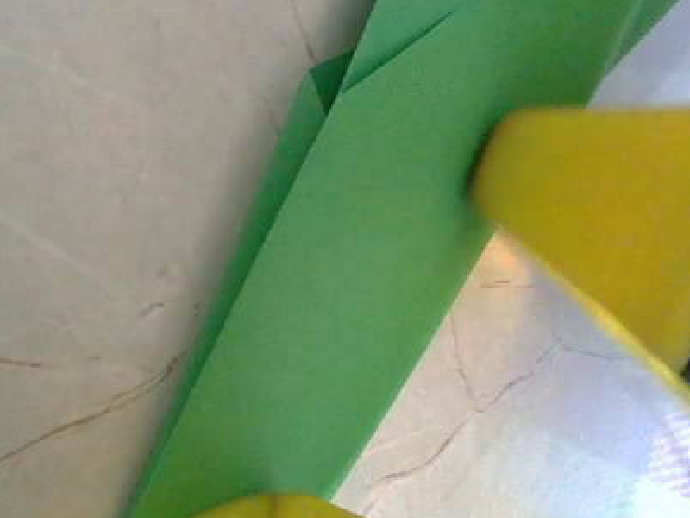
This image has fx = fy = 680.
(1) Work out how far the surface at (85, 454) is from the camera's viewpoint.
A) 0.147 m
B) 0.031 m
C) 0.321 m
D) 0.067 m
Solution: D
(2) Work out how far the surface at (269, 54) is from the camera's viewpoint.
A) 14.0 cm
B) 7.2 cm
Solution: B
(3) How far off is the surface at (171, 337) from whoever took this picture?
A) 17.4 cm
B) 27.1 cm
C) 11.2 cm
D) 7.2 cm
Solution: D
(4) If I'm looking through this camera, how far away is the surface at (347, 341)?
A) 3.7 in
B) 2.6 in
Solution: A
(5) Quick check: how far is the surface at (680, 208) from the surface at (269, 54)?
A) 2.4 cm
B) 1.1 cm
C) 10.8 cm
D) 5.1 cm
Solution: D
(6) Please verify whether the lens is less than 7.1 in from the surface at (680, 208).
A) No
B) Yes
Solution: B
